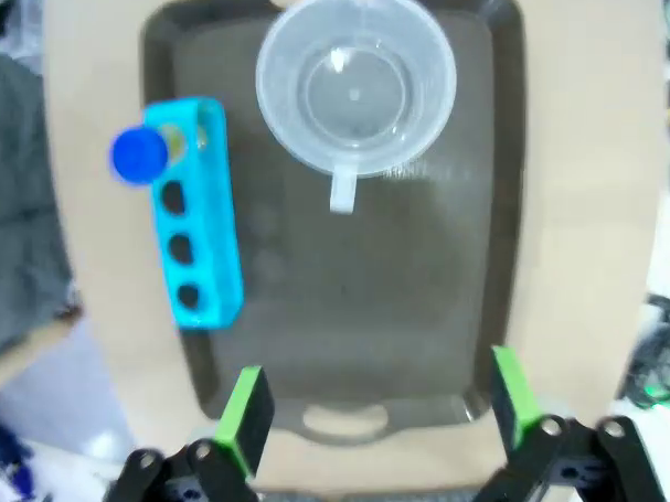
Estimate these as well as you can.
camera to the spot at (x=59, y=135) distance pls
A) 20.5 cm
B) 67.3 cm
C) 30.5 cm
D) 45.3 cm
C
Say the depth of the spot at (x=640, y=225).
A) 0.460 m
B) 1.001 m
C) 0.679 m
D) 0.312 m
D
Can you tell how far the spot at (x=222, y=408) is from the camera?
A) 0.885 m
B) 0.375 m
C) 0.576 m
B
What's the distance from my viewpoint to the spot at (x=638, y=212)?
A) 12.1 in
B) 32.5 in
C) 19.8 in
A
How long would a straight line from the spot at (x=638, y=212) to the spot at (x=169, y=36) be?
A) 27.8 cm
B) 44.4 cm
B
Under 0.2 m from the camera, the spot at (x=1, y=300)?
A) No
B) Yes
A
